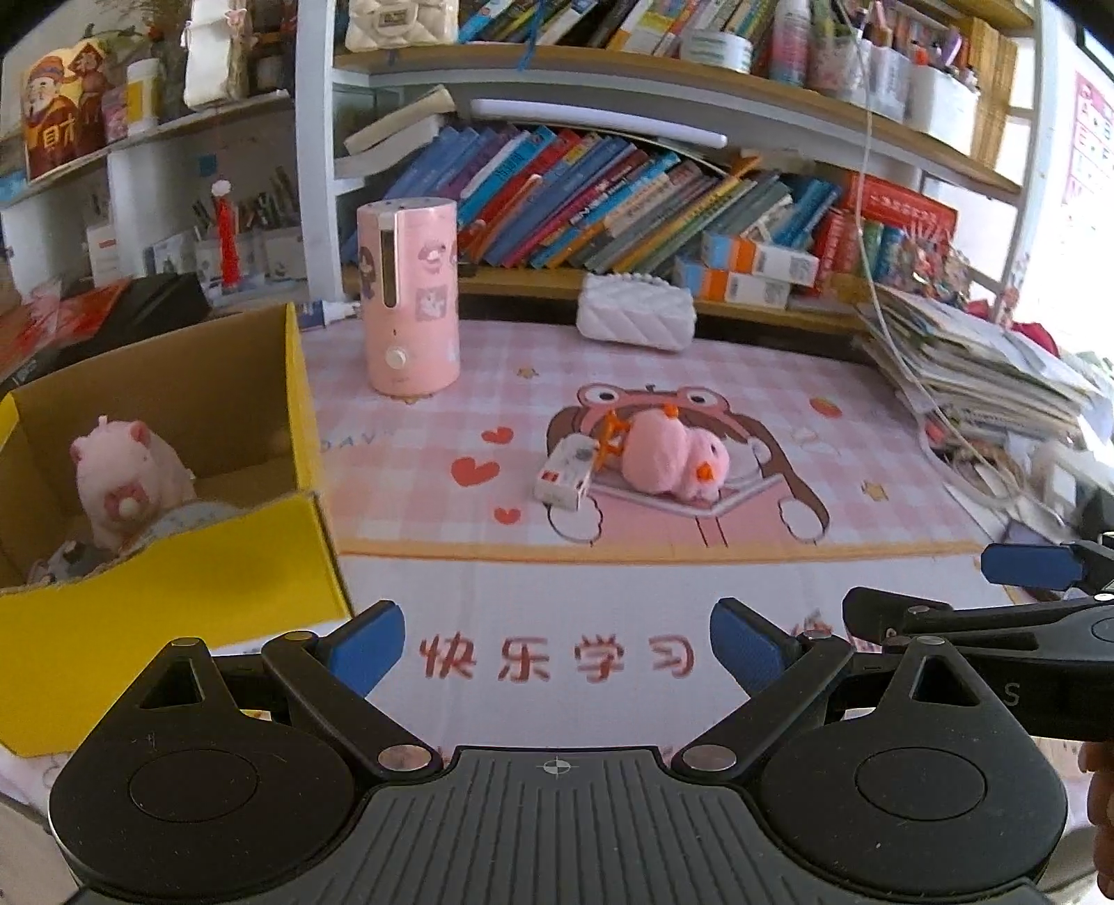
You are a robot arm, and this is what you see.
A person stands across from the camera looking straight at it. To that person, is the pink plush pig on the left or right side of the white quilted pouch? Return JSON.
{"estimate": "right"}
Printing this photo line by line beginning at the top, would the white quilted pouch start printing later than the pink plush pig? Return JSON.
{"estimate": "no"}
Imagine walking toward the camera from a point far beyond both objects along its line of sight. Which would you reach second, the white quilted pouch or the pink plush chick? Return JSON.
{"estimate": "the pink plush chick"}
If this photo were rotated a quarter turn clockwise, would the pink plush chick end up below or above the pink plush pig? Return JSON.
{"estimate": "below"}
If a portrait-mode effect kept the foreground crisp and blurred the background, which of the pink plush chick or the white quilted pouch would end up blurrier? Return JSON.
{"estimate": "the white quilted pouch"}
